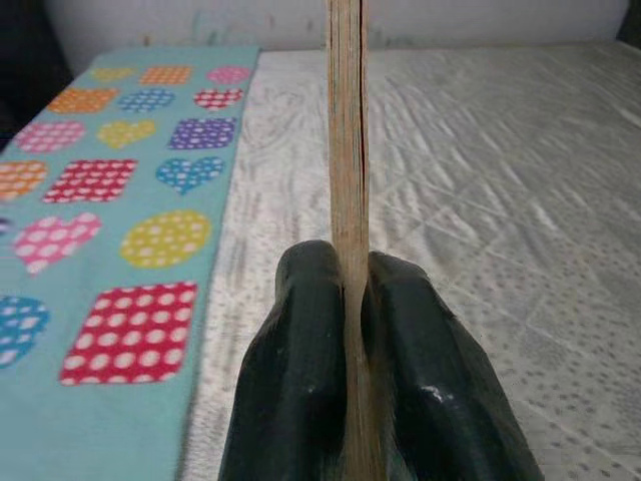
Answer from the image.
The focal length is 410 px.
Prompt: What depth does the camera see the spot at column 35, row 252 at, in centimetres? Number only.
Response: 59.3

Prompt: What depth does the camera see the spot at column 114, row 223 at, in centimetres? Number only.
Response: 63.6

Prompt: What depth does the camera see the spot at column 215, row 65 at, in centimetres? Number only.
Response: 114.3

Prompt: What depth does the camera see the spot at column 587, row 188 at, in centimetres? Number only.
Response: 70.1

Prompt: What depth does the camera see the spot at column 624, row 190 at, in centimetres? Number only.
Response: 69.7

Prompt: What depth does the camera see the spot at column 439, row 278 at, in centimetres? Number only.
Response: 53.6

